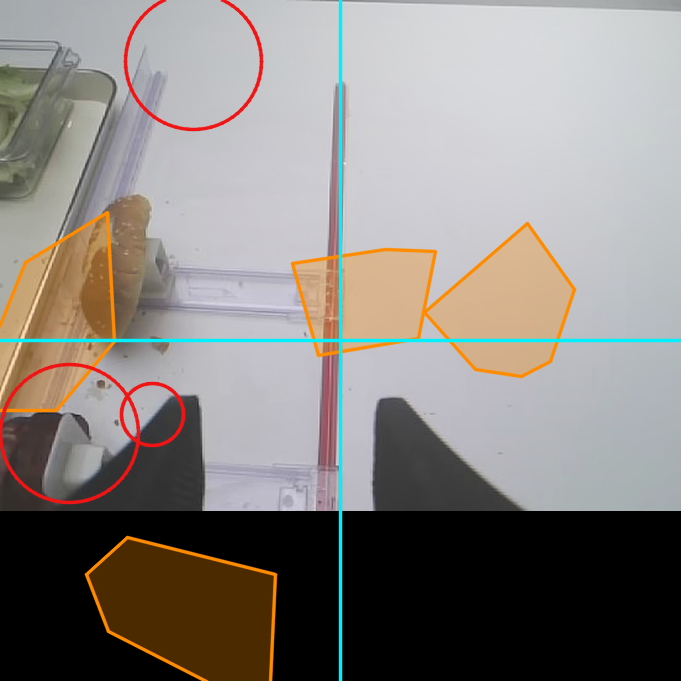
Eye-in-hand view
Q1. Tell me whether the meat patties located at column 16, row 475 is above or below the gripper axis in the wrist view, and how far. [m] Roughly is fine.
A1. 0.11 m down

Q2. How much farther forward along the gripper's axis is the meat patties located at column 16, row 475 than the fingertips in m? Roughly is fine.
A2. 0.13 m

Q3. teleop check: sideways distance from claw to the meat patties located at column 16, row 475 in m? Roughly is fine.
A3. 0.13 m left

